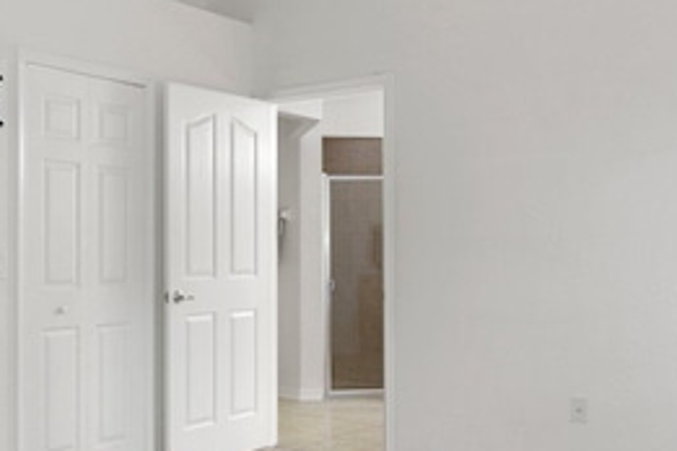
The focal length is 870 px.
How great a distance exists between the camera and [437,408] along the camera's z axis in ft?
14.6

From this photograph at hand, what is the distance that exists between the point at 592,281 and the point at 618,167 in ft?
1.72

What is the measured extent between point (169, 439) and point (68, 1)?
222 centimetres

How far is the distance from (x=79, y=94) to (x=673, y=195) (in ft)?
9.00

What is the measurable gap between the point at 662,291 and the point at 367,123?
350 centimetres

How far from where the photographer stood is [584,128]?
4.07 meters

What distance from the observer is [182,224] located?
14.8 ft

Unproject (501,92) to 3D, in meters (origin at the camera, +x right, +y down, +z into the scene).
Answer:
(0.78, -0.64, 4.31)

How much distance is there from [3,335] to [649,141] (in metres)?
2.97

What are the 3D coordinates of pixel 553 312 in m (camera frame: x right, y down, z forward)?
(1.00, 0.41, 4.13)

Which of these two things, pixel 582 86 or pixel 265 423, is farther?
pixel 265 423

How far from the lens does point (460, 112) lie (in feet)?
14.5

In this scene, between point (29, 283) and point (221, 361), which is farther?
point (221, 361)

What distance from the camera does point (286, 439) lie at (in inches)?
209

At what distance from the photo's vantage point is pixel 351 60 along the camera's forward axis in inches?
189

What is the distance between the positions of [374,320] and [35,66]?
11.9 feet

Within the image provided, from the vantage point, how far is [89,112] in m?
4.18

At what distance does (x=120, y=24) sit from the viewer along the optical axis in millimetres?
4318

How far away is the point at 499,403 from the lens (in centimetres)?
427

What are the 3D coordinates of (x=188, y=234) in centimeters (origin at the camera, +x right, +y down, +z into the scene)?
(-80, 5, 455)
